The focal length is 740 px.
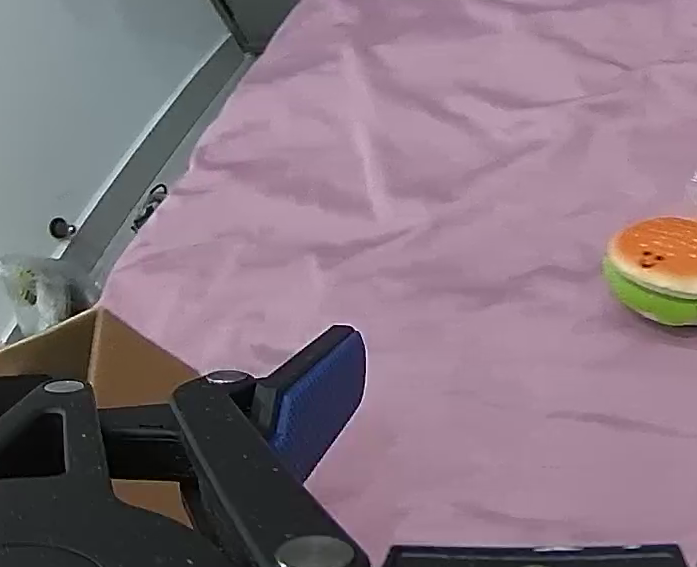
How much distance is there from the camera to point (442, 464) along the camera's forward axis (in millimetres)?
328

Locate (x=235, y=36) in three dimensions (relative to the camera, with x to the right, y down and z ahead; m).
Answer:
(-0.297, -0.593, 1.771)

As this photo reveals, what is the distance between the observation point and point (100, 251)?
1.539 m

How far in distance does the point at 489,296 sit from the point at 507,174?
84mm

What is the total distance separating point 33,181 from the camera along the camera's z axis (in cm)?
145.3

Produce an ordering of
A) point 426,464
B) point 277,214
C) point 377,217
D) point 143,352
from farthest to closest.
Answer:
point 277,214, point 377,217, point 143,352, point 426,464

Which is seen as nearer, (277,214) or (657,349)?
(657,349)

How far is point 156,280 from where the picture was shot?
0.529 metres

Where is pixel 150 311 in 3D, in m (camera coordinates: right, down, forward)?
(-0.139, 0.022, 0.509)

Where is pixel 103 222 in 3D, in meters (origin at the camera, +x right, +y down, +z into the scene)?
(-0.531, -0.112, 1.547)

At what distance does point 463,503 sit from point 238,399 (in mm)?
228

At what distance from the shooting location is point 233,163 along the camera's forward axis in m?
0.572

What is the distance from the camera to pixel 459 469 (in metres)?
0.321

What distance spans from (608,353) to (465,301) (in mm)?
88

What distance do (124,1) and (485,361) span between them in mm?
1467

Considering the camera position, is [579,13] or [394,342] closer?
[394,342]

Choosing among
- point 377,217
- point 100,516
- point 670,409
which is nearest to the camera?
point 100,516

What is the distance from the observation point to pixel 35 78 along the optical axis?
1416 millimetres

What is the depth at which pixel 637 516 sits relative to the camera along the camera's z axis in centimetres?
26.0

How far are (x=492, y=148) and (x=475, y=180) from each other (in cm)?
2.5

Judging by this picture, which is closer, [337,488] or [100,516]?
[100,516]

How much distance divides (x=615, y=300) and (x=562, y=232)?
0.189ft

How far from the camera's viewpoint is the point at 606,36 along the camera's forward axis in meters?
0.438
